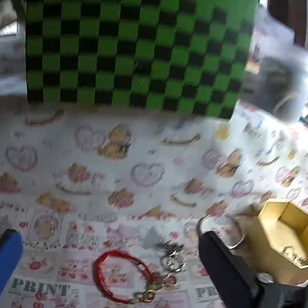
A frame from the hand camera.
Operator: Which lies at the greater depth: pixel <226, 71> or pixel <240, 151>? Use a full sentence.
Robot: Of the pair pixel <226, 71> and pixel <240, 151>, the one farther out is pixel <240, 151>.
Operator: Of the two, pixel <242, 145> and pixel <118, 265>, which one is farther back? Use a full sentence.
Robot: From the camera's viewpoint, the farther of pixel <242, 145> and pixel <118, 265> is pixel <242, 145>.
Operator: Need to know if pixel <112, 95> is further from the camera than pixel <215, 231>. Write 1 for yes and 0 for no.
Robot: 0
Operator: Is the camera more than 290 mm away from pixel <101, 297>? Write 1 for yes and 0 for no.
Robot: 0
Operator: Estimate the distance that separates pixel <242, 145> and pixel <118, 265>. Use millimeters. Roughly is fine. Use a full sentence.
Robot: A straight line from pixel <242, 145> to pixel <118, 265> would be 182 mm long.
